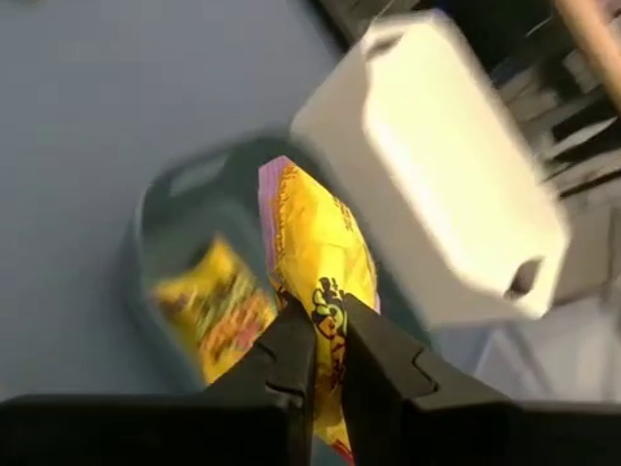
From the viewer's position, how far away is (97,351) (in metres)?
0.163

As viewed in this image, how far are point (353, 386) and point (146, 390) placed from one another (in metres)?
0.121

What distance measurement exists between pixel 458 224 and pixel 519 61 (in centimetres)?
197.8

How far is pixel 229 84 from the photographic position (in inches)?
10.49

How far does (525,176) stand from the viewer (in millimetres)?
334

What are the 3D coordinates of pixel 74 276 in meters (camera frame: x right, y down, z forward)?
(-0.098, 0.018, 0.168)

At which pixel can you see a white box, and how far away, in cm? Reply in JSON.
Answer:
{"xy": [428, 183], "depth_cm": 37.1}

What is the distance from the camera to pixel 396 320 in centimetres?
21.4

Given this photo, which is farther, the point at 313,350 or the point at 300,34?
the point at 300,34

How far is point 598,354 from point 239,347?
0.270 meters

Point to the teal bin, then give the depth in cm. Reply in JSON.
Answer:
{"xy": [163, 225], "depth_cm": 20.1}

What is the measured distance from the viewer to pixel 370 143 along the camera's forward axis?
244 mm

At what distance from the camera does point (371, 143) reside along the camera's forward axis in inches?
9.57

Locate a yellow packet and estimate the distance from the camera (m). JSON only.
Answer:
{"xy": [318, 264], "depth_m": 0.103}

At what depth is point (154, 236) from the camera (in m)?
0.196

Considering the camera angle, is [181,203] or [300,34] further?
[300,34]

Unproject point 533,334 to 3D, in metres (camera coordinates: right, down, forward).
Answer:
(0.183, 0.084, 0.353)

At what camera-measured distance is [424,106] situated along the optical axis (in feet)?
1.141

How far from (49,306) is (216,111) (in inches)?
5.73

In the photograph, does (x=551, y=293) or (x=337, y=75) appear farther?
(x=551, y=293)
